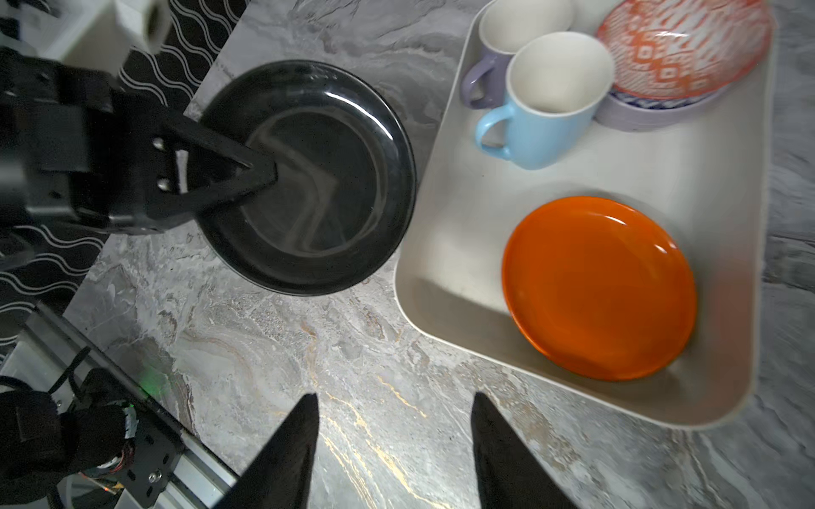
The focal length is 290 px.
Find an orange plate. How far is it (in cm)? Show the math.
Pixel: (600, 286)
Opposite edges: (550, 359), (649, 218)
Span in pixels = sqrt((649 - 550)^2 + (359 - 218)^2) = 172 px
Actual span ≈ 14.8 cm
Depth = focal length * actual span / span in pixels = 290 * 14.8 / 172 = 25.0 cm
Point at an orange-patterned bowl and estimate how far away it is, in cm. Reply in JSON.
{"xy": [684, 43], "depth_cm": 26.5}
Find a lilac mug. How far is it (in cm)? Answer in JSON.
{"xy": [498, 61], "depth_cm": 28.9}
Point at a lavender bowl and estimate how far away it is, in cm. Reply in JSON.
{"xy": [653, 114], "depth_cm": 25.6}
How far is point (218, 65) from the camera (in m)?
0.549
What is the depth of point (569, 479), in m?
0.252
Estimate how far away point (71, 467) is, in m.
0.309
